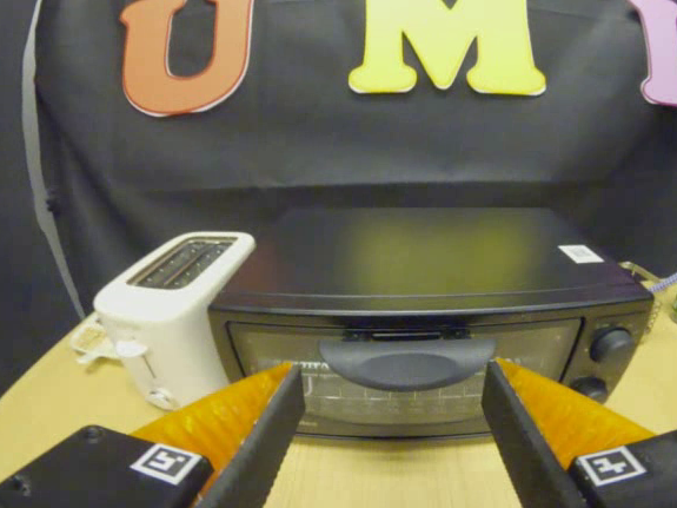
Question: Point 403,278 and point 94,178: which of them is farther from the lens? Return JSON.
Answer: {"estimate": "point 94,178"}

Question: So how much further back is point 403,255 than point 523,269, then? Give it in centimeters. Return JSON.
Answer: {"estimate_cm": 4.9}

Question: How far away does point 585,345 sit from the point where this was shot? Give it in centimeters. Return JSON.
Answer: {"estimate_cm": 21.8}

